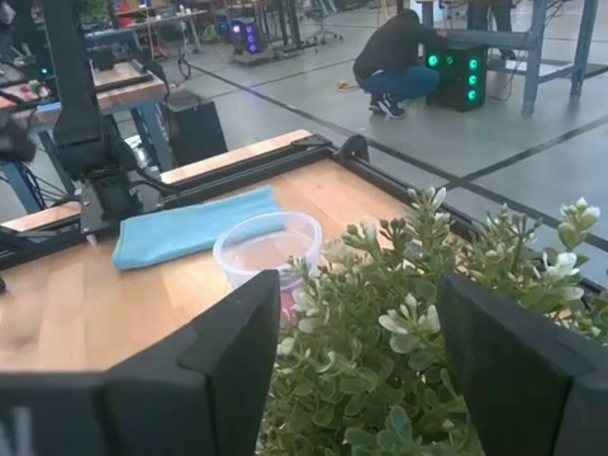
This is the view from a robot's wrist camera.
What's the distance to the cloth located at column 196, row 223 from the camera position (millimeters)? 596 millimeters.
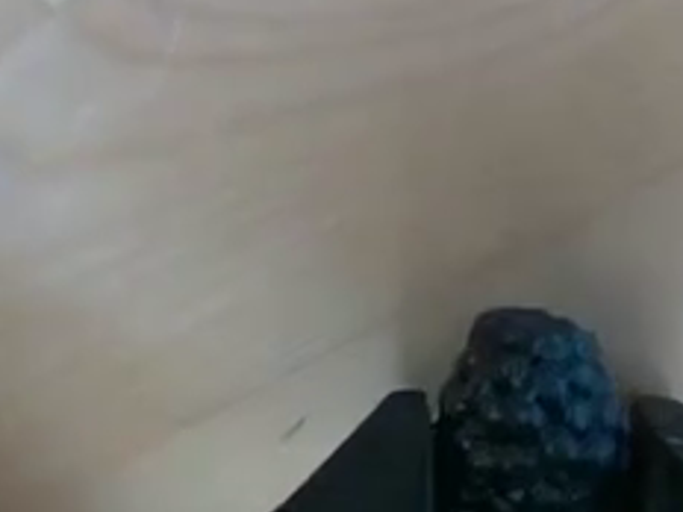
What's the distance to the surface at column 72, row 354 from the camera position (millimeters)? 104 millimeters.
